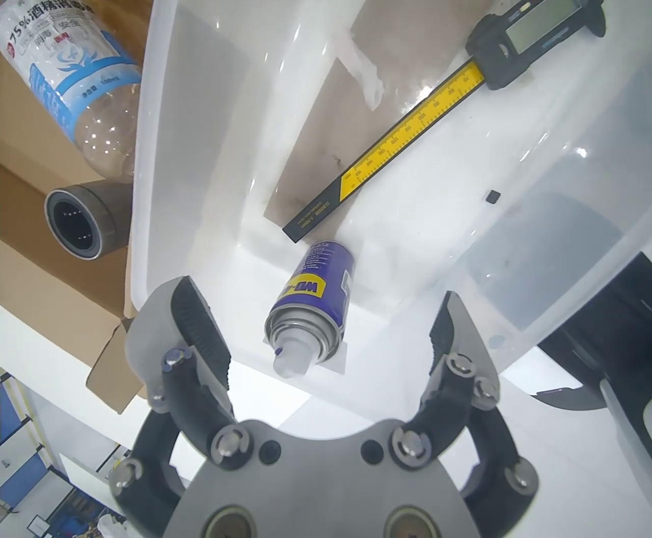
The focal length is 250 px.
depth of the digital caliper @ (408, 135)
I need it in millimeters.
Around 152 millimeters
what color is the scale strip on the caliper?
yellow with black markings
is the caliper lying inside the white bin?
Yes, it's lying in the white bin.
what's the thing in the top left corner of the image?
a clear plastic bottle with a blue and white label
